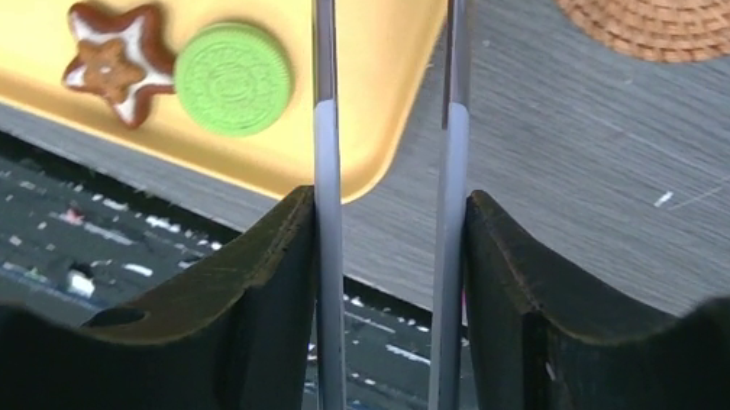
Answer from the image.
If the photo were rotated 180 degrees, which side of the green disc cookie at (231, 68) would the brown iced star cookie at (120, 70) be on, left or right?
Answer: right
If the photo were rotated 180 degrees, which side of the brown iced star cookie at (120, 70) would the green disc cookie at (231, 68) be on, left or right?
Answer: left
